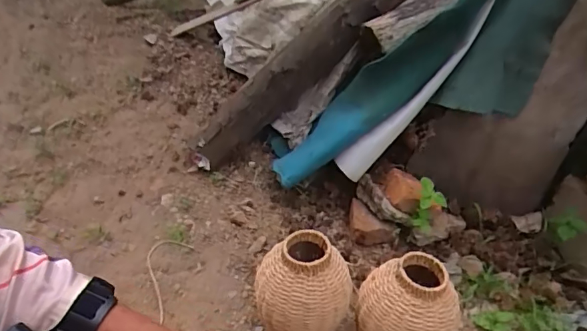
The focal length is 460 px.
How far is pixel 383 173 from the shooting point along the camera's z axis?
122.0cm

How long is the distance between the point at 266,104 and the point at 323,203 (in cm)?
31.9

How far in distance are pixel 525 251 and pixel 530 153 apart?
26.6 centimetres

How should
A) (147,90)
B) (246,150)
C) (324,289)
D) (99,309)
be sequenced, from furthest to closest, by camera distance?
(147,90)
(246,150)
(324,289)
(99,309)

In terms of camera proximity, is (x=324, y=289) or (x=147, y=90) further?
(x=147, y=90)

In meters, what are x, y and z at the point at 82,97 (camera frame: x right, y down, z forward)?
(-0.786, -0.255, 1.717)

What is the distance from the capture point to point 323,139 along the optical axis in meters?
1.204

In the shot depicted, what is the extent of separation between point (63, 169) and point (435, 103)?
103.4 centimetres

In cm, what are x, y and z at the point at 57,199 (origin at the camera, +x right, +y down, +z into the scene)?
(-61.1, 8.9, 119.2)

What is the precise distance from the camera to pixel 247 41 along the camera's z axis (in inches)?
69.00

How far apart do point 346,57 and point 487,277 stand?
2.161 ft

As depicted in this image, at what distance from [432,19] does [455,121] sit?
257mm

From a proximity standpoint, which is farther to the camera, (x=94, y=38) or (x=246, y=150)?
(x=94, y=38)

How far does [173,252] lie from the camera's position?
111.5cm

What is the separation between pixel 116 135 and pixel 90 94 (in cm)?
28.4

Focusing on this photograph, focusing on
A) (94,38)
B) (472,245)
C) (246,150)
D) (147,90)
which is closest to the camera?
(472,245)

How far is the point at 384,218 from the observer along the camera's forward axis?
46.31 inches

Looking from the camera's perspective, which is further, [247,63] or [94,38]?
[94,38]

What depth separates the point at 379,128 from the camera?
1.174 meters

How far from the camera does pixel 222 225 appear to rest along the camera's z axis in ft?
3.984

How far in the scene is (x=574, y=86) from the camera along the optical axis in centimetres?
113.5

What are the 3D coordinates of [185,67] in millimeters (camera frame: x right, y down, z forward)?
(-431, -388, 1834)

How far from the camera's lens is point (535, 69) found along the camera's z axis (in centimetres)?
109.9
